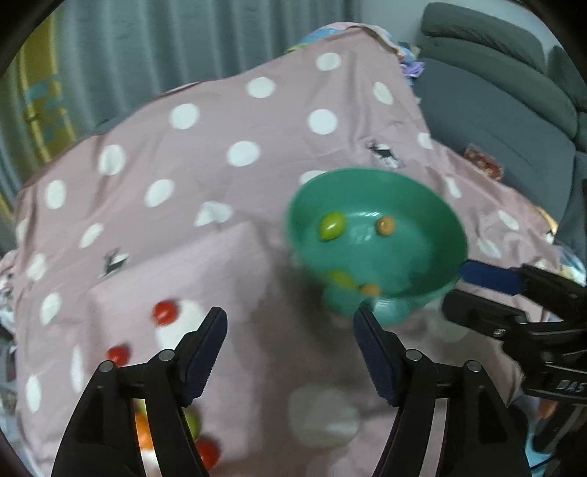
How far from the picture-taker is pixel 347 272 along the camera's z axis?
10.72 inches

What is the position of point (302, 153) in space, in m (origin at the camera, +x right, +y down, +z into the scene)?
(0.023, -0.211, 0.459)

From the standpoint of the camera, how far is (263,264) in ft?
0.82

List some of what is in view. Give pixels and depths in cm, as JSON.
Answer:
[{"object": "bowl", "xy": [422, 198], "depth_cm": 26.4}]

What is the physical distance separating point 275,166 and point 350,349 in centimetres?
36.9

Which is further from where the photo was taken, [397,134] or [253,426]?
[397,134]

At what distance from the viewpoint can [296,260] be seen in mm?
282

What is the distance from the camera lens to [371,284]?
0.25m

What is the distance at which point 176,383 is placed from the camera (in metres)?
0.06

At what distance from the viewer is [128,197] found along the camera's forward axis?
1.327 feet

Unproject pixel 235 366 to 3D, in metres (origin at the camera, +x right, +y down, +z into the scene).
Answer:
(-0.057, 0.119, 0.204)

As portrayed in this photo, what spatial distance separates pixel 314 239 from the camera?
0.30 m

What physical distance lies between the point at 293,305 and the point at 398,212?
207 mm

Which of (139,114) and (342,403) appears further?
(139,114)

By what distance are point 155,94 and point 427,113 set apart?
952mm

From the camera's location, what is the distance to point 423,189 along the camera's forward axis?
0.26 m

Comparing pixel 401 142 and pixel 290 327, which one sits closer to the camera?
pixel 290 327

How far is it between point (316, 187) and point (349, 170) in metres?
0.06
